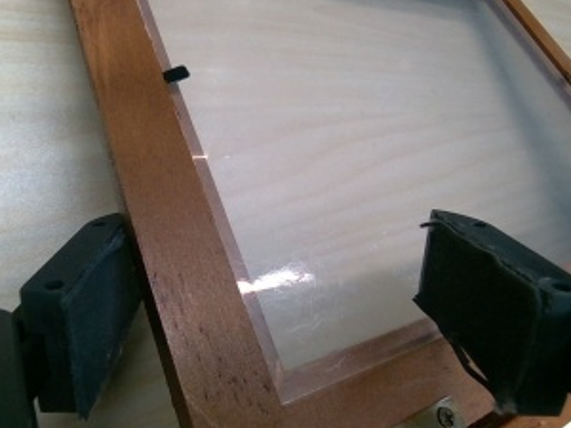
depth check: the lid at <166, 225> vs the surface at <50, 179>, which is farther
The surface at <50, 179>.

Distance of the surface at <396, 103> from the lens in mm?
Around 200 mm.

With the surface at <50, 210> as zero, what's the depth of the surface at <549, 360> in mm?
Around -36 mm.

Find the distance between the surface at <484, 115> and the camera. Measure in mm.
Around 239 mm.

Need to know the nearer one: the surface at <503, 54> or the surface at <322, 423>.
The surface at <322, 423>.

